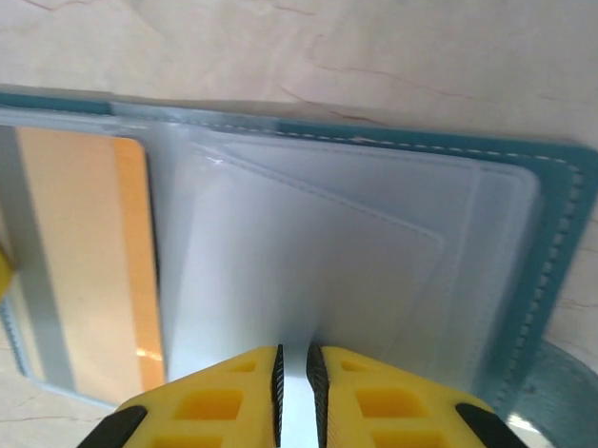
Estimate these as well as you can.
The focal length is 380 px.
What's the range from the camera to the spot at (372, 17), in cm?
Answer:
approximately 6.6 centimeters
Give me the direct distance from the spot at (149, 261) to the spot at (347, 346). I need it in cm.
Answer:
approximately 5.7 centimeters
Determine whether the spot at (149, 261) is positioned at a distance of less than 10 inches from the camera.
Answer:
yep
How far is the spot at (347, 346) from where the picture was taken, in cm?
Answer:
approximately 9.7 centimeters
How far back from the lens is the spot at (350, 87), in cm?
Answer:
approximately 7.2 centimeters
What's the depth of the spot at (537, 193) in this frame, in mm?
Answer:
approximately 69 millimeters
